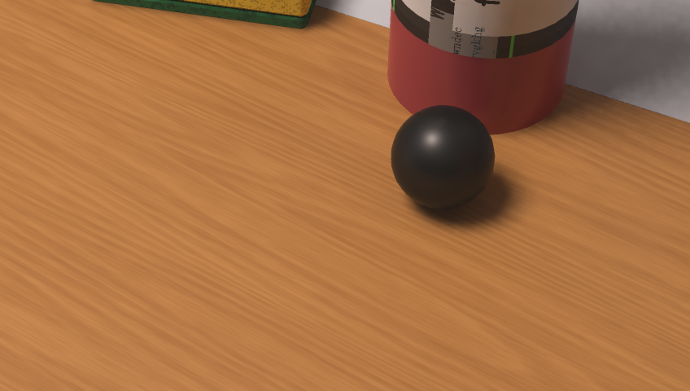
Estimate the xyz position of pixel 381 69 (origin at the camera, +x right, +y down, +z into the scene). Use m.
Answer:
(0.016, -0.054, 0.641)

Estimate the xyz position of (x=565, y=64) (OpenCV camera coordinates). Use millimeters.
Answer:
(90, -54, 613)

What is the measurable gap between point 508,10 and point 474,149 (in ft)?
0.185

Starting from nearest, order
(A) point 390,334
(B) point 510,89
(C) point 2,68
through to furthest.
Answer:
(A) point 390,334
(B) point 510,89
(C) point 2,68

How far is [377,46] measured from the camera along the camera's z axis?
0.653 meters

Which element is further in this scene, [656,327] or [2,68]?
[2,68]

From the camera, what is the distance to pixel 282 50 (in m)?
0.649

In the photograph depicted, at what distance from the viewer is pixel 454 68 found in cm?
59.0

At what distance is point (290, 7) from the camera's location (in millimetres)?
652

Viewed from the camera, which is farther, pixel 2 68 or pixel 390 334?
pixel 2 68

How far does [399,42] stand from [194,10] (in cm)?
10.7

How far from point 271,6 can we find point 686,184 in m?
0.195

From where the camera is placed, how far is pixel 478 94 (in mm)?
597

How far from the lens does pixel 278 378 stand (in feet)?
1.699

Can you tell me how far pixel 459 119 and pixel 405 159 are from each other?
25 millimetres

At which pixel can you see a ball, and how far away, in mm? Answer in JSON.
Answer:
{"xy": [443, 157], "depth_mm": 552}

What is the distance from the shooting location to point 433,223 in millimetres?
574

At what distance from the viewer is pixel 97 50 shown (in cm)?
64.6
